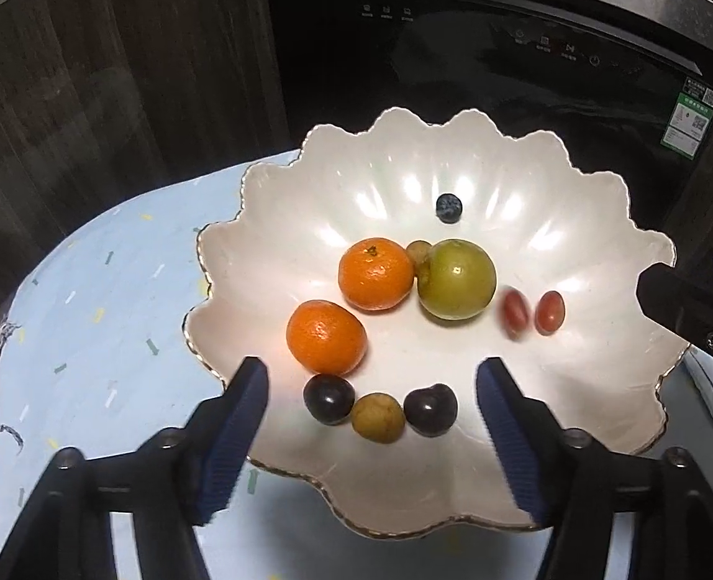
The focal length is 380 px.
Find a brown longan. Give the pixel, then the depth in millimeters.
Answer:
[377, 418], 176 millimeters

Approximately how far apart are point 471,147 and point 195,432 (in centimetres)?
26.7

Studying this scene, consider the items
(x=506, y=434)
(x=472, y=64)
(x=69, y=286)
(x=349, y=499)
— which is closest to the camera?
(x=506, y=434)

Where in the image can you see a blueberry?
(448,207)

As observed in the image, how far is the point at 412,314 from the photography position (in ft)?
0.782

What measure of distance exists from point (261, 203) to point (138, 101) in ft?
1.059

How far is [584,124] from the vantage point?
1.086 feet

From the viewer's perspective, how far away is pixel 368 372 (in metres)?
0.218

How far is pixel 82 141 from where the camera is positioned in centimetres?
35.0

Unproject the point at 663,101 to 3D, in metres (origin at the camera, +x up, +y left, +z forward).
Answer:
(0.181, -0.302, 0.249)

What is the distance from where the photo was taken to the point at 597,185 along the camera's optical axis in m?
0.221

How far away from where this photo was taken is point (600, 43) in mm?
253

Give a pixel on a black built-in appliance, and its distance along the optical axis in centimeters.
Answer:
(501,79), 35.2 centimeters

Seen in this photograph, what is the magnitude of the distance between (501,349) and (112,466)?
20.8 cm

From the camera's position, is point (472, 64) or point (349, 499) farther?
point (472, 64)

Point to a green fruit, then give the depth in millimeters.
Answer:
(456,279), 203 millimeters

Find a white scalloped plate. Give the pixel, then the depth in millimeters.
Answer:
(563, 228), 243 millimeters

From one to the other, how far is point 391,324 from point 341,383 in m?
0.062

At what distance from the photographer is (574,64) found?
0.288m

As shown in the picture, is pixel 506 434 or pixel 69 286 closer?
pixel 506 434

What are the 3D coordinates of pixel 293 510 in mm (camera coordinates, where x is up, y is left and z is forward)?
(-118, 34, 179)

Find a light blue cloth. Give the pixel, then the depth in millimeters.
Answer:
(97, 315), 257 millimeters

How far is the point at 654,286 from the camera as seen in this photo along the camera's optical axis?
0.094 m
